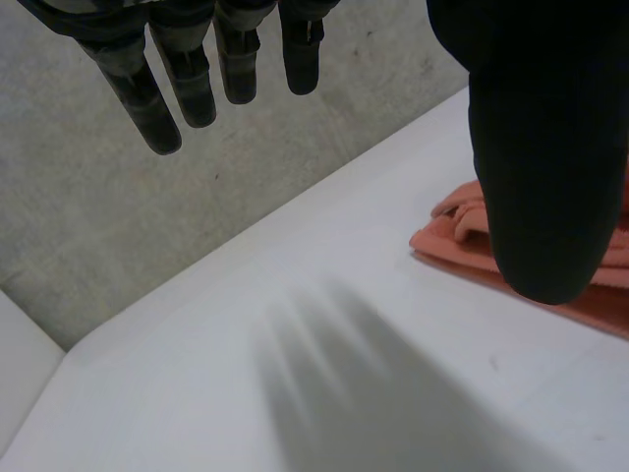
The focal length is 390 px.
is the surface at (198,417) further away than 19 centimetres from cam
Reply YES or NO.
YES
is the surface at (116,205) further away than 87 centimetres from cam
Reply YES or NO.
NO
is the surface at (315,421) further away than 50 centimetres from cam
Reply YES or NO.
NO
